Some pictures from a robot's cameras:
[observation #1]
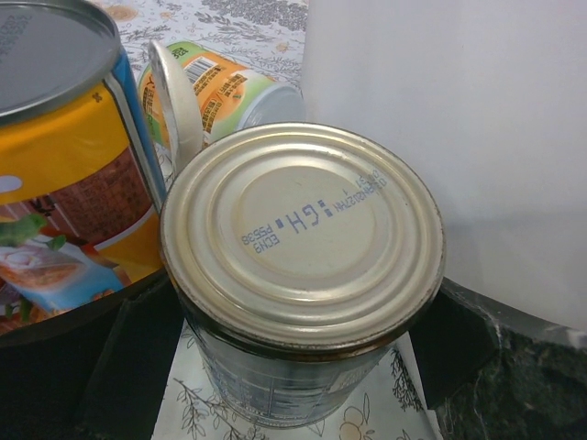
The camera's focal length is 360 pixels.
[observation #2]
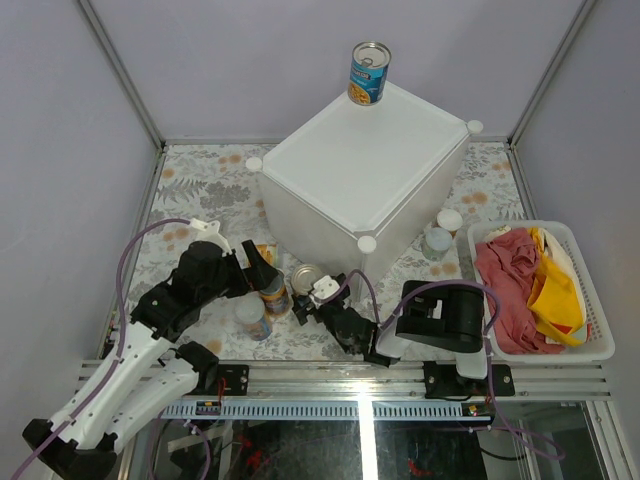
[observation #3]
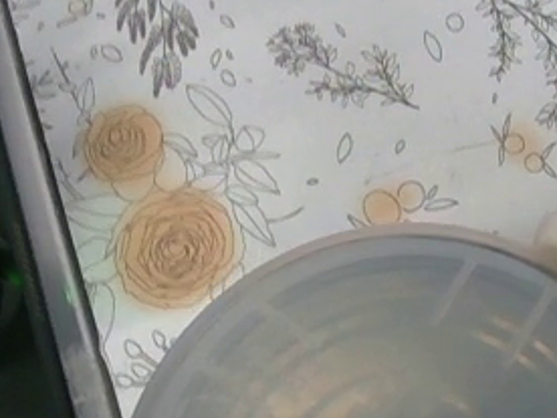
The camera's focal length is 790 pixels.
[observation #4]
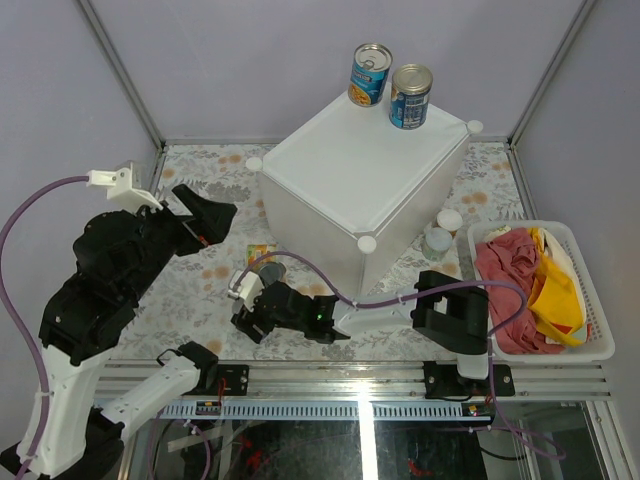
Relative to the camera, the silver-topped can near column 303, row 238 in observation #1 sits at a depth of ten centimetres.
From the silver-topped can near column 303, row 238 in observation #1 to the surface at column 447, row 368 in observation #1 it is six centimetres.
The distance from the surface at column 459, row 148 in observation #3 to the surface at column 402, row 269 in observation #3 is seventeen centimetres.
